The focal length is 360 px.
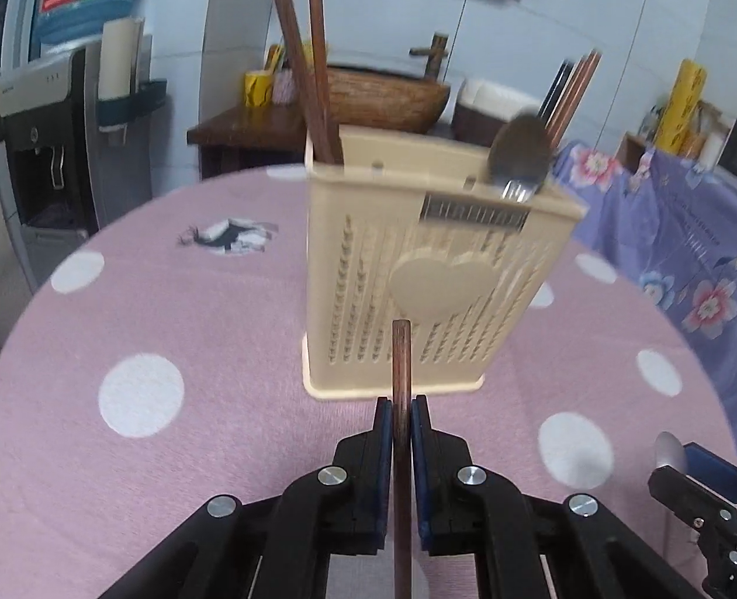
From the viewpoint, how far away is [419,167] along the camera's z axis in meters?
0.203

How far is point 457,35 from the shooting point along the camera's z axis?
87.0cm

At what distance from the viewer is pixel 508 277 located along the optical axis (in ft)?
0.598

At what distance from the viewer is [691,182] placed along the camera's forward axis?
2.128ft

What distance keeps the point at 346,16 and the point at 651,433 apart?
1.230 m

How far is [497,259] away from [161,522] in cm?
23.5

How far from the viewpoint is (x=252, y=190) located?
1.498ft

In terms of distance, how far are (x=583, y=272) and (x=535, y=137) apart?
13.30 inches

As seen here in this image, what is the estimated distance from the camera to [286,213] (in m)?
0.419

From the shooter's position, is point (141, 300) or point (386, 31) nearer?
point (141, 300)

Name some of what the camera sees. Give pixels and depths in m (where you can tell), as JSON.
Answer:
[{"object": "metal spoon", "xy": [521, 149], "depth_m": 0.177}, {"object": "cream slotted utensil holder", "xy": [419, 274], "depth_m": 0.171}, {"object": "water dispenser", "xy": [45, 146]}, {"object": "single brown chopstick", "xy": [401, 356], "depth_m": 0.131}]

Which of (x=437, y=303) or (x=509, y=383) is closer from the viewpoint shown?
(x=437, y=303)

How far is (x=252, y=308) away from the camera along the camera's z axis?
0.290 metres

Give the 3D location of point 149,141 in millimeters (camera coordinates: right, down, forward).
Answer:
(-591, -422, 761)

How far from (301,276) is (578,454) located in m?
0.283

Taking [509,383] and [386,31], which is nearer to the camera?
[509,383]

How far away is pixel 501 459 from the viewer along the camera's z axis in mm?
212

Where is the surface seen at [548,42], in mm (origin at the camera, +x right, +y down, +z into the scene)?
(549, -843, 824)
